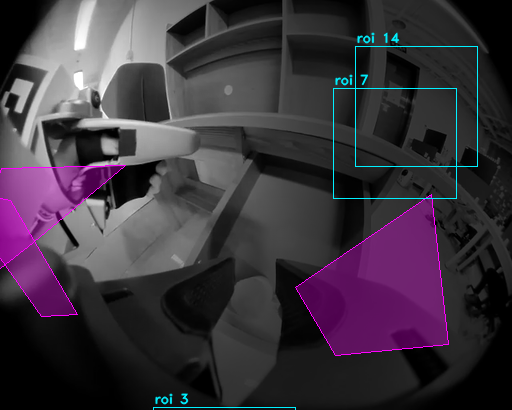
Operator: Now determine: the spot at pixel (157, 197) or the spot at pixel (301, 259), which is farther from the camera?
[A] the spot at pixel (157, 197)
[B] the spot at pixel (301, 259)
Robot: [A]
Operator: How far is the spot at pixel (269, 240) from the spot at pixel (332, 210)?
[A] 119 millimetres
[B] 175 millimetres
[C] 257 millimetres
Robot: [A]
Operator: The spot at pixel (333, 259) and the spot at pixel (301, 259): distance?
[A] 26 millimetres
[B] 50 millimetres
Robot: [B]
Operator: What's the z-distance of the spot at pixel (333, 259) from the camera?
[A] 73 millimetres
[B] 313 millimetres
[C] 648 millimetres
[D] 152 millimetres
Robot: [D]
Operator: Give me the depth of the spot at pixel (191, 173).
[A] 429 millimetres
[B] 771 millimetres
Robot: [B]
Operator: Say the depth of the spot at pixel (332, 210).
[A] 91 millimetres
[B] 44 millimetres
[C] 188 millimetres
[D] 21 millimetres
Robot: [C]
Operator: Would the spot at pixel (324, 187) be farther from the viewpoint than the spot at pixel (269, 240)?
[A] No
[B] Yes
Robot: [B]
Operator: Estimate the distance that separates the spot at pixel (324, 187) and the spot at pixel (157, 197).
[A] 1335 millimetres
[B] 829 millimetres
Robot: [B]
